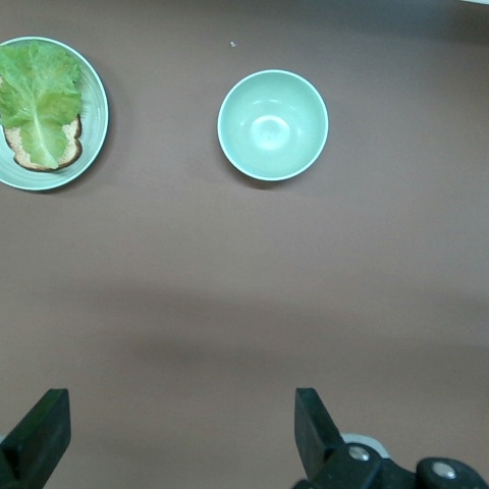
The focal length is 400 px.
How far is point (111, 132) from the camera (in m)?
0.543
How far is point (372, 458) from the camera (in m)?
0.102
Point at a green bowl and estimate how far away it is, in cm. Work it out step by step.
Location: (273, 121)
Edges: (273, 69), (273, 179)
Size in pixels = 179 - 69 = 110 px
Real size ≈ 13.5 cm
Distance from the camera = focal length × real size / size in pixels = 400 × 13.5 / 110 = 49.1 cm
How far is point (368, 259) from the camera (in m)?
0.545
